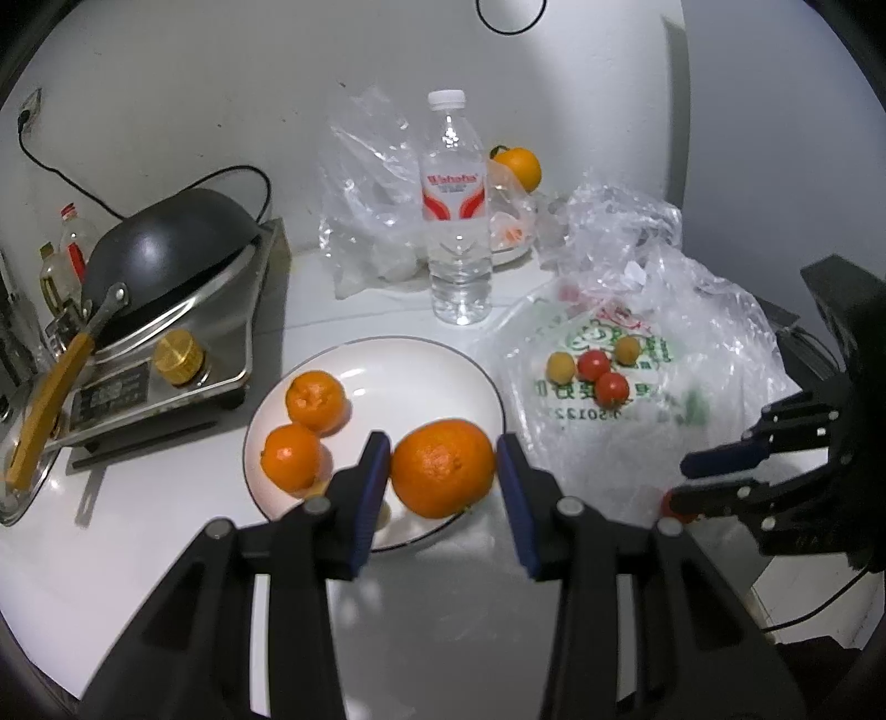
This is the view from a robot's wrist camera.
<question>The arm must reach the orange @ (444, 463), starting from the brass knob @ (180, 356); which direction across the image is that, right or left?</question>
<answer>Right</answer>
<question>Is a small rightward camera yaw a good way to centre the brass knob @ (180, 356)?</question>
<answer>No</answer>
<question>Would the claim 'the orange @ (444, 463) sits to the left of the stove @ (161, 398) from the camera's view' be accurate?</question>
<answer>No</answer>
